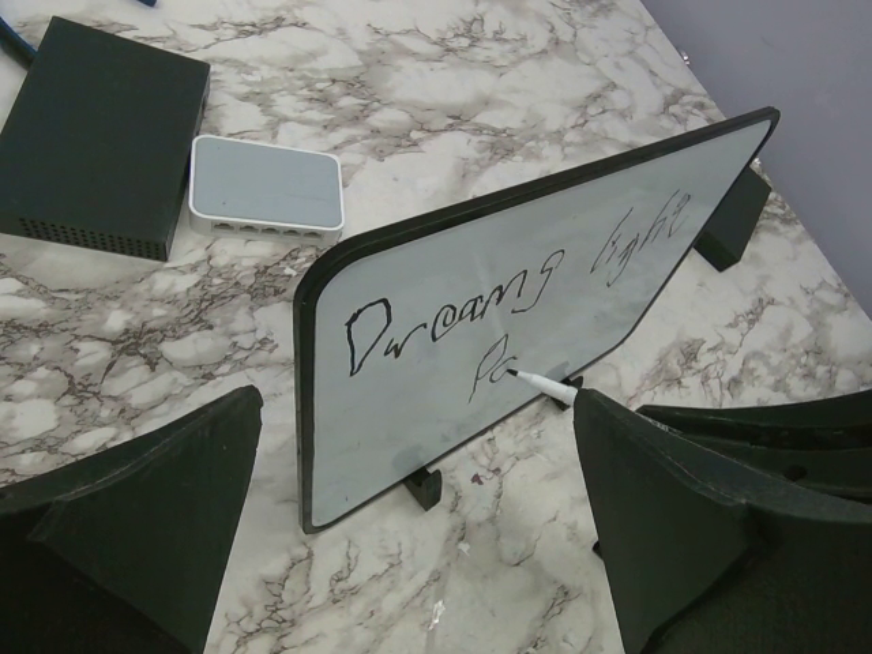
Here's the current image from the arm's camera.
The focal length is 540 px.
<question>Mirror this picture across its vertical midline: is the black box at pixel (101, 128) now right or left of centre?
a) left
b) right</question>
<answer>b) right</answer>
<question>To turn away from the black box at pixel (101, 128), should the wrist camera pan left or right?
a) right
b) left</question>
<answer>a) right</answer>
